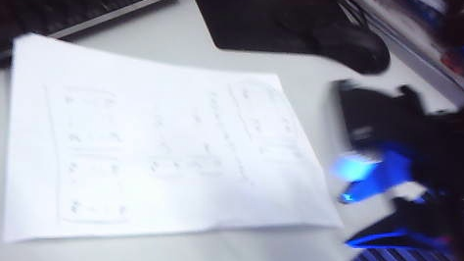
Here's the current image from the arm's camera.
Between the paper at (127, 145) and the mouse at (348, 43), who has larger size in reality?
paper
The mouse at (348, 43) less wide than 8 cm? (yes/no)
yes
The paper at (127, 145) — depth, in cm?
40.5
